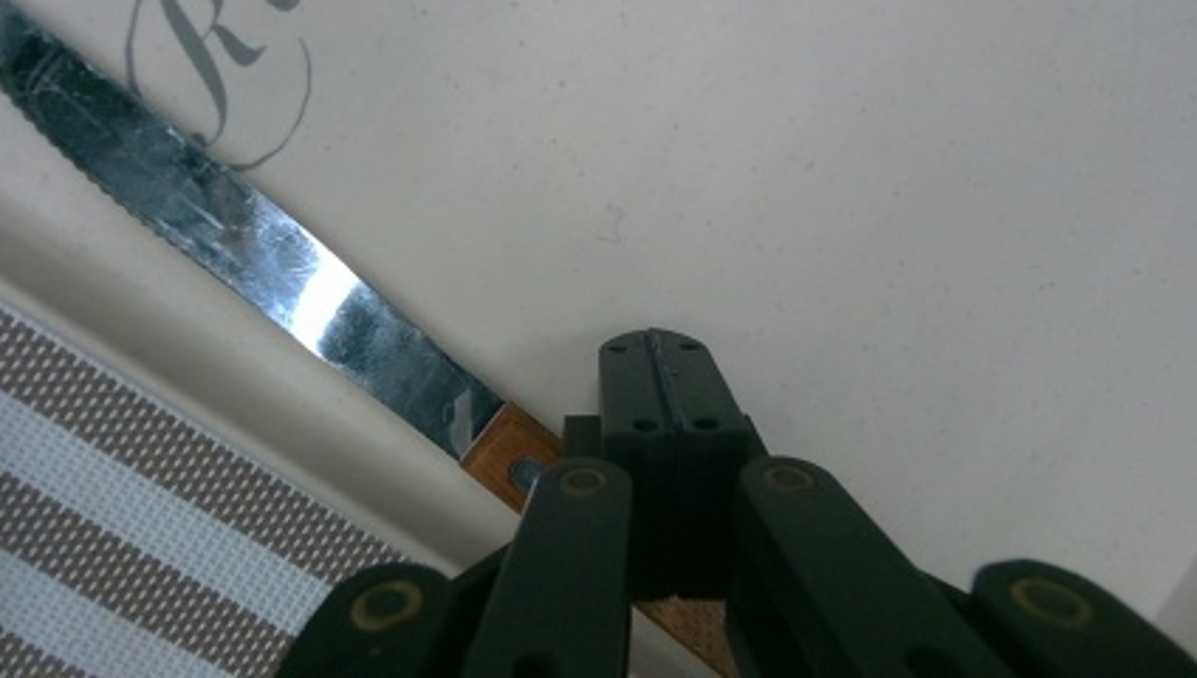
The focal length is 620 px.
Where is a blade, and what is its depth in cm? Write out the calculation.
Location: (176, 190)
Edges: (204, 266), (261, 192)
Size in pixels = sqrt((261 - 204)^2 + (266 - 192)^2) = 93 px
Physical size: about 1.6 cm
Depth = focal length * physical size / size in pixels = 620 * 1.6 / 93 = 10.7 cm
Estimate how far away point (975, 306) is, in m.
0.118
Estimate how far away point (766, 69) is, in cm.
11.1
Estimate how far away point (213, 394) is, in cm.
10.6
